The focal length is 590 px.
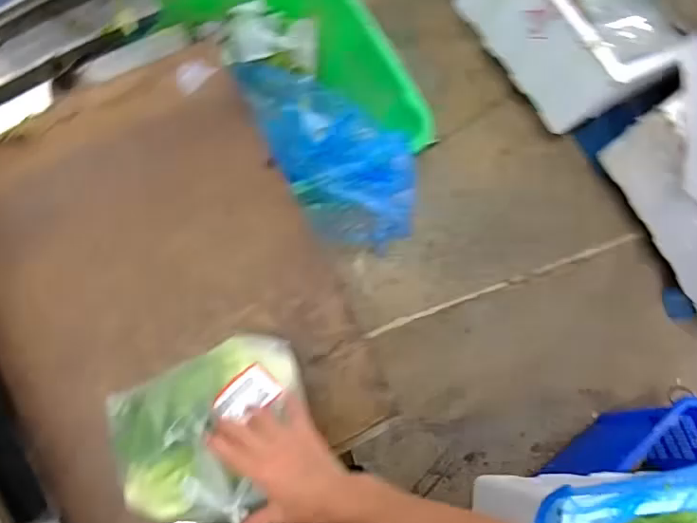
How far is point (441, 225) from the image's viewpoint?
1.463 m

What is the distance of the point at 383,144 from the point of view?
3.595ft

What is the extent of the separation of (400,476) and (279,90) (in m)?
0.951

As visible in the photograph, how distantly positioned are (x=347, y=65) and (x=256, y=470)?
102.5 cm

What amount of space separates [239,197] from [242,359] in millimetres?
237

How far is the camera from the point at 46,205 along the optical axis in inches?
27.70

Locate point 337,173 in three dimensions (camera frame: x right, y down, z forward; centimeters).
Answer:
(-1.8, -15.6, 102.8)

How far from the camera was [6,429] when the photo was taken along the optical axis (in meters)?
0.973

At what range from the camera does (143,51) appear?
0.889 meters

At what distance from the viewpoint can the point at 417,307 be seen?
4.656 ft

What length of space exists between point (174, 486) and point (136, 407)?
97 mm

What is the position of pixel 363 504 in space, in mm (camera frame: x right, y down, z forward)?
(14, 203, 462)

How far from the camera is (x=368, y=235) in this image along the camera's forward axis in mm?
1104

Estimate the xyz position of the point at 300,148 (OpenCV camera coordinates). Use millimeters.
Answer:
(-99, -245, 1241)

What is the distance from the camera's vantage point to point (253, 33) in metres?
1.376

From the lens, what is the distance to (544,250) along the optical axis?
149.4 cm

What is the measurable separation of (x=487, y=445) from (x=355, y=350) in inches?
30.71
